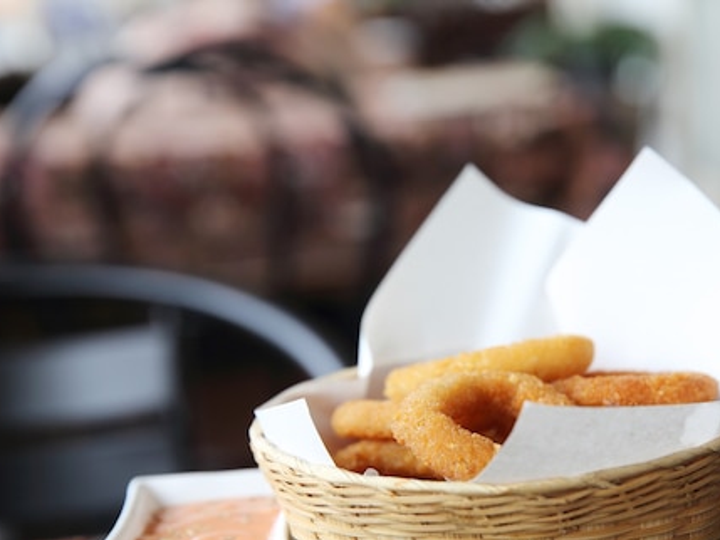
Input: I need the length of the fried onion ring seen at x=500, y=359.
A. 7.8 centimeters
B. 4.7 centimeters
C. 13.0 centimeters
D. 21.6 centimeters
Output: A.
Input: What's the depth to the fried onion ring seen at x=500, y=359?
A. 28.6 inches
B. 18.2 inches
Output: A.
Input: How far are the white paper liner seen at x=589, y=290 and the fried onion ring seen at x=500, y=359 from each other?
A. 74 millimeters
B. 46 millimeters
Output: A.
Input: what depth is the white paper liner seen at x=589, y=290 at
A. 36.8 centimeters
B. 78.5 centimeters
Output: B.
